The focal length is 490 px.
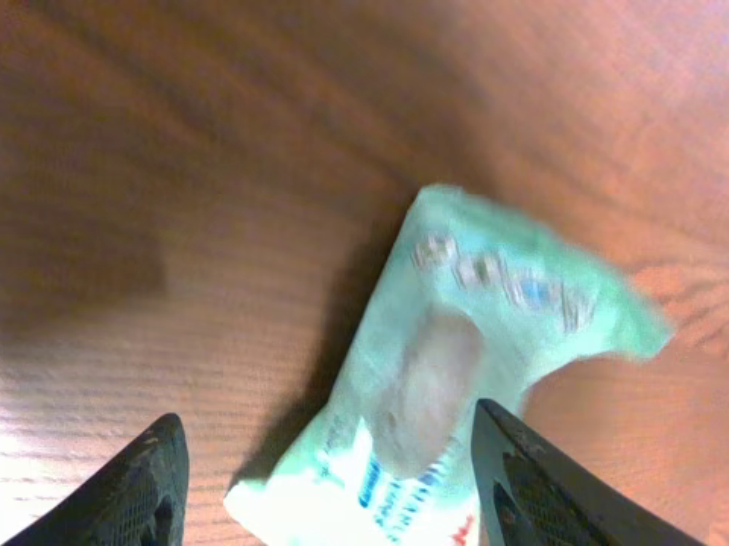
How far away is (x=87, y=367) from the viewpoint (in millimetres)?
116

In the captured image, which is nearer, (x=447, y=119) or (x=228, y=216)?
(x=228, y=216)

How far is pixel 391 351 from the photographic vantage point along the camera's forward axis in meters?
0.150

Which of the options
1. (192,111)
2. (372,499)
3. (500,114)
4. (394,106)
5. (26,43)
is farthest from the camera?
(500,114)

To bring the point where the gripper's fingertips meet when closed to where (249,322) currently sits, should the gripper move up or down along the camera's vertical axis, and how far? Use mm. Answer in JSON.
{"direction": "up", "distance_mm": 20}

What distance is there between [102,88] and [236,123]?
0.034 m

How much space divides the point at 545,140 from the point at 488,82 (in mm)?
46

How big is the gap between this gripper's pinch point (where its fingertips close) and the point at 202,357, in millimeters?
56

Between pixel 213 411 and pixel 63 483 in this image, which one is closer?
pixel 63 483

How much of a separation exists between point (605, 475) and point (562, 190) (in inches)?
7.75

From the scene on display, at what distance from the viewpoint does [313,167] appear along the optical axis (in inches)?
5.86

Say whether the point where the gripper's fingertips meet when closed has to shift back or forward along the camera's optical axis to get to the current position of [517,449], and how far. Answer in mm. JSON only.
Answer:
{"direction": "back", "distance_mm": 18}

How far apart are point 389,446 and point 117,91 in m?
0.119

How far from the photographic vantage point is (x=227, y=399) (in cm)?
14.3

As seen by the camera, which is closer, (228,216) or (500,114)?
(228,216)

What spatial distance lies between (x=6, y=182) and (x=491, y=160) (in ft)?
0.542

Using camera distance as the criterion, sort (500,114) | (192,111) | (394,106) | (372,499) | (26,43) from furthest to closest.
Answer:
(500,114), (394,106), (372,499), (192,111), (26,43)

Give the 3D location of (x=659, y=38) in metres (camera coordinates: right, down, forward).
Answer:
(0.154, -0.123, 0.273)

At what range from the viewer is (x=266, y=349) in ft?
0.489

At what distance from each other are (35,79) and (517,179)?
0.177m

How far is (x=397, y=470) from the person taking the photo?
0.470ft

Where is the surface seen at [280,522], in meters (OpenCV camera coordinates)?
(-0.026, 0.077, 0.149)

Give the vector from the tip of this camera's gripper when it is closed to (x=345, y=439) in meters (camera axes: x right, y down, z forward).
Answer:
(0.004, 0.014, 0.051)

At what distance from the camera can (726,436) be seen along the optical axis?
0.479m

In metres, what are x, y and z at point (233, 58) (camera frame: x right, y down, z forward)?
(-0.035, -0.057, 0.127)

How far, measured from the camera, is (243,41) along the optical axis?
0.420ft

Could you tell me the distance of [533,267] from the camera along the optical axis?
0.142 metres
